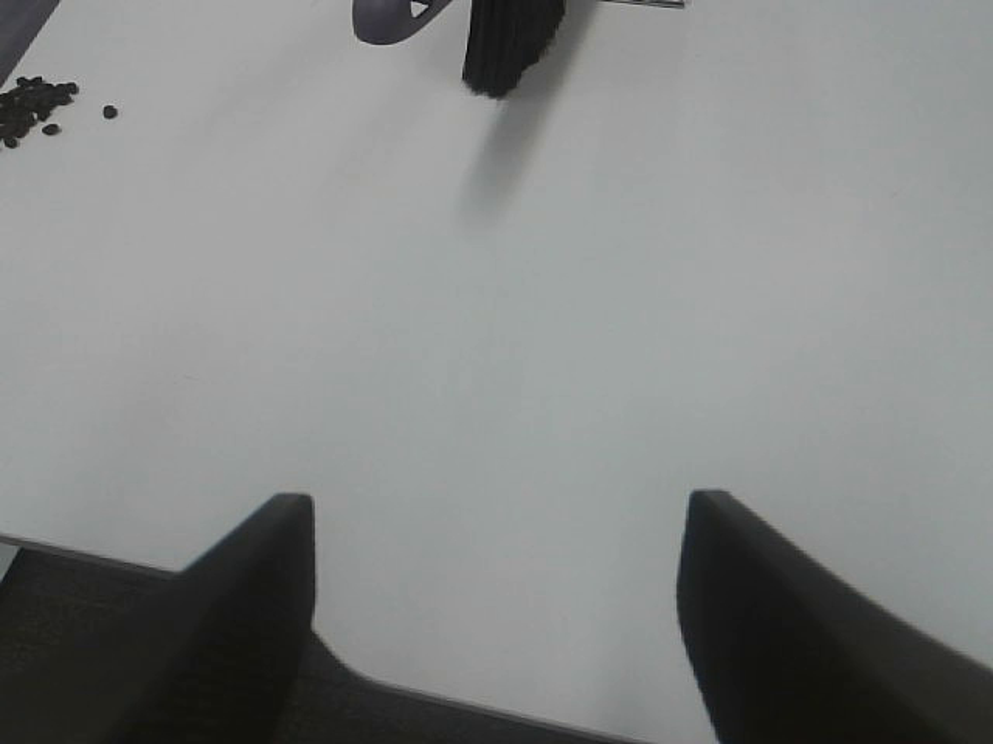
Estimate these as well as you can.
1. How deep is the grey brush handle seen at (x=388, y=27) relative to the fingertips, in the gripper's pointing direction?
293 mm along the approach axis.
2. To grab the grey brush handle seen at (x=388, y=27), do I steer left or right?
Left, judging by the image.
